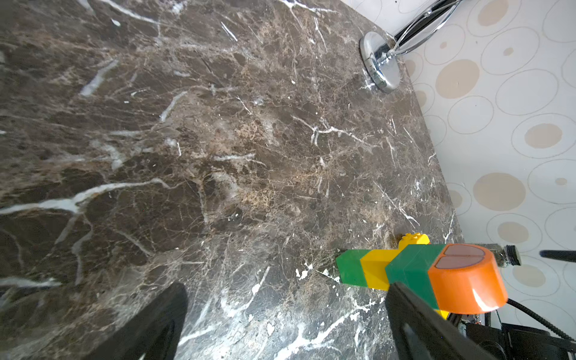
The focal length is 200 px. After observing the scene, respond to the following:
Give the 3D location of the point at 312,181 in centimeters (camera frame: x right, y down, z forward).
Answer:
(3.8, 0.1, 28.0)

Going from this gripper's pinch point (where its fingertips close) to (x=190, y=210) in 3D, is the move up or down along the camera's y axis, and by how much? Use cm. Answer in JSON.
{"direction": "up", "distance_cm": 2.5}

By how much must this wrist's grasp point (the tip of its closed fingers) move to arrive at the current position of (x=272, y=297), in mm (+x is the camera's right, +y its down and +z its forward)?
(-13, 62, 112)

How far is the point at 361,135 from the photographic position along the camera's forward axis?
38.6cm

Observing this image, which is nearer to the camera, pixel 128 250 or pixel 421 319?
pixel 421 319

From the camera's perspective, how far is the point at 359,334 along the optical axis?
26.5 centimetres

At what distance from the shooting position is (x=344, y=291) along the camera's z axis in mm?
267

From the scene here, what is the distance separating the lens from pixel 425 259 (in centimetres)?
18.8

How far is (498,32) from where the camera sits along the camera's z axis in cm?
54.6

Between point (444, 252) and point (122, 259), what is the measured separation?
272 mm

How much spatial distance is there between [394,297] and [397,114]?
1.744 ft

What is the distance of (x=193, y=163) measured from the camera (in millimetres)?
193

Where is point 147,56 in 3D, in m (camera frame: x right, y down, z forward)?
(-0.131, -0.110, 0.190)

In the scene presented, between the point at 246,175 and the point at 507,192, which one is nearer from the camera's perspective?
the point at 246,175

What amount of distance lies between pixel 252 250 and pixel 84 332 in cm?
12.5

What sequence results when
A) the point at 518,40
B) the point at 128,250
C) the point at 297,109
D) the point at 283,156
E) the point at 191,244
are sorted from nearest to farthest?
the point at 128,250, the point at 191,244, the point at 283,156, the point at 297,109, the point at 518,40

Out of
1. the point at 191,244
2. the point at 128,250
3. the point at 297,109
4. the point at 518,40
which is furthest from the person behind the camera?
the point at 518,40

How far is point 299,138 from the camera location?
285mm

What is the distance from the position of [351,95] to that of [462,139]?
0.480 metres

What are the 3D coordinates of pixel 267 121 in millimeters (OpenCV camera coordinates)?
(-23, -71, 258)

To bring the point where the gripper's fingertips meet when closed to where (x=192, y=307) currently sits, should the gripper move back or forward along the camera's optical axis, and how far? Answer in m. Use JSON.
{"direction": "forward", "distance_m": 0.069}

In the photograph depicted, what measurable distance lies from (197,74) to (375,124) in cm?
35.9

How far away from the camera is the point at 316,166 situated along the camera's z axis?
0.959 feet

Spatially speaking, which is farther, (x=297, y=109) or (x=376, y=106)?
(x=376, y=106)

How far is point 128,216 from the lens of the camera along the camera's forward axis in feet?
0.508

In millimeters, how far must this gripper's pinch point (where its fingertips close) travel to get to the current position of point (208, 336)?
119

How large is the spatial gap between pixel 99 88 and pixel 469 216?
0.890 meters
